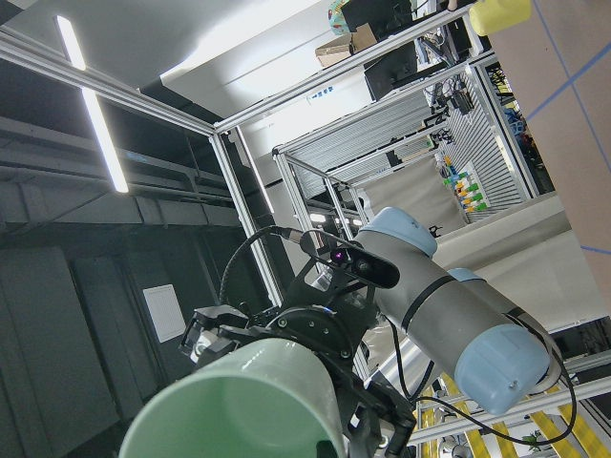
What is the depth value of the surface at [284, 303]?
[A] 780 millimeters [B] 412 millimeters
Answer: B
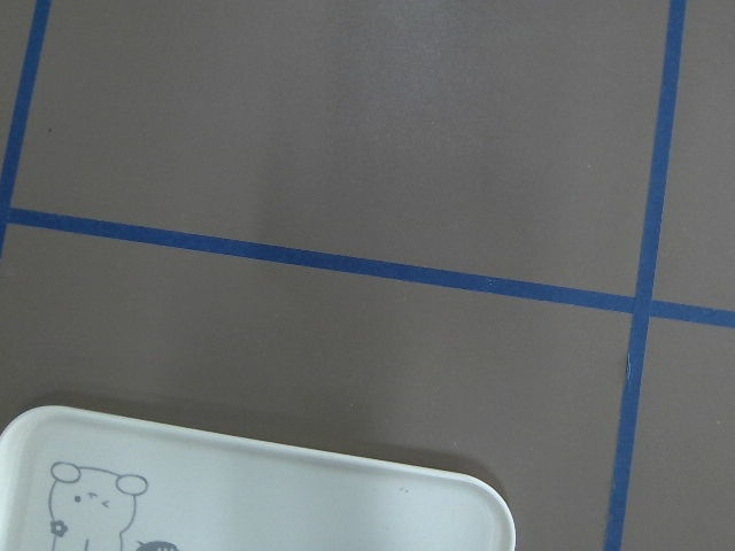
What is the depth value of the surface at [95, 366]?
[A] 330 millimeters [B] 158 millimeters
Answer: A
